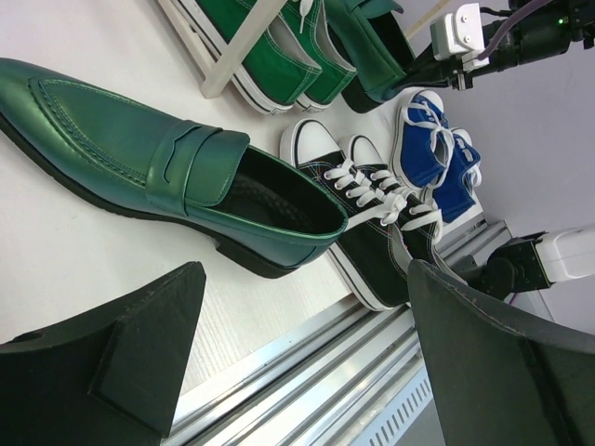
Would advancing the gripper 8.1 centimetres along its pointing direction leave the fingertips short of the point level with the black sneaker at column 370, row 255? Return a boolean.
Answer: True
With respect to the glossy dark green loafer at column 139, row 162, where is the black sneaker in depth from the camera: closer or farther?
Answer: Farther
Tell me which way the glossy dark green loafer should move sideways to be centred in the frame.
Answer: Right
Imagine someone sliding the black sneaker over to the glossy dark green loafer. Right or left, in the image?
Answer: Left
If the black sneaker is your reference, is the glossy dark green loafer up or down in this image?
Answer: Up
